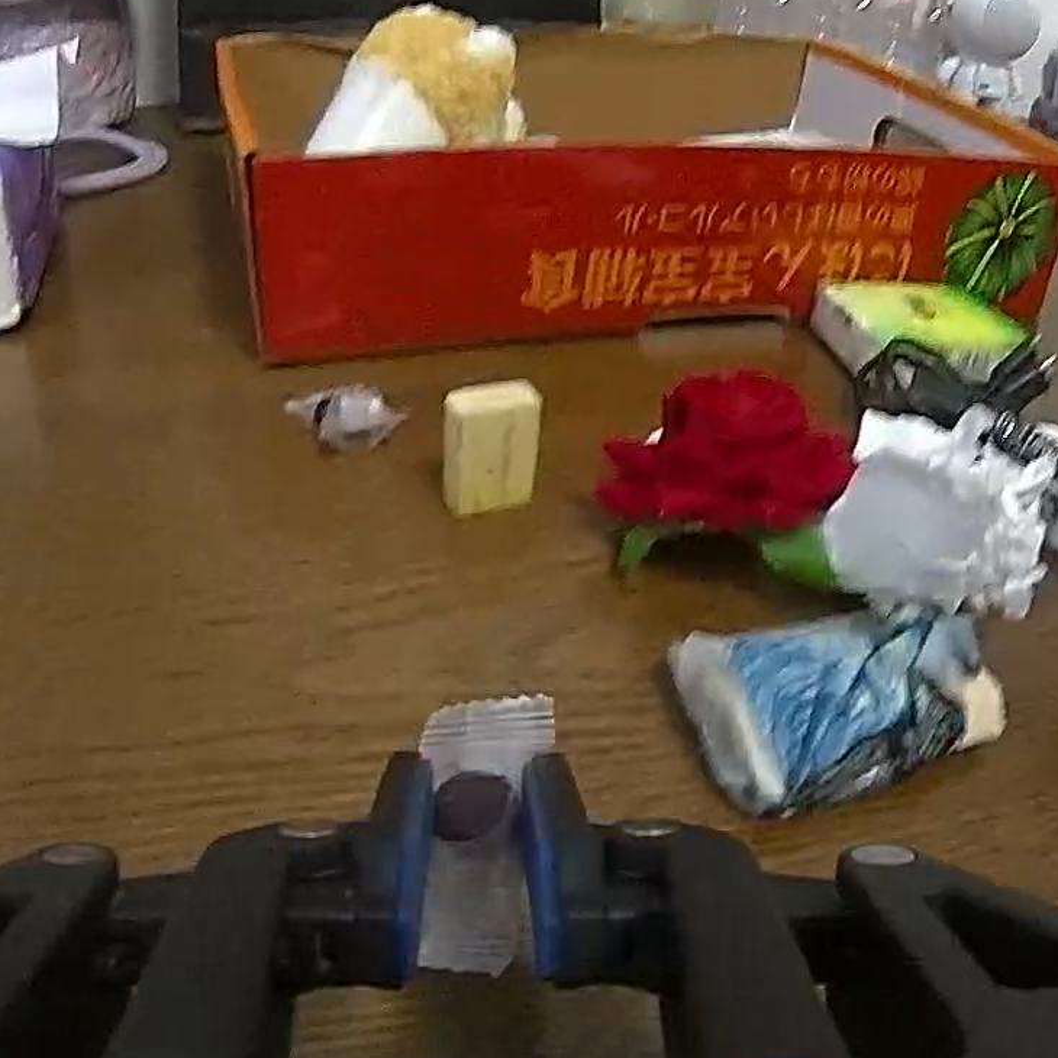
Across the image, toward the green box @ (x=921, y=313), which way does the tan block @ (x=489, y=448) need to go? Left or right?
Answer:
right
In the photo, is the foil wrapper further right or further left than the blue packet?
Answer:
left
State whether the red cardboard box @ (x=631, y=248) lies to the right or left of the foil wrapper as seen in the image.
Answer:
right
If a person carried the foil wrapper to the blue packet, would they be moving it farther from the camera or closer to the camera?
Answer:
closer
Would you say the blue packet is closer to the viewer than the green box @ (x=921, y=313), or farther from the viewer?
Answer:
closer
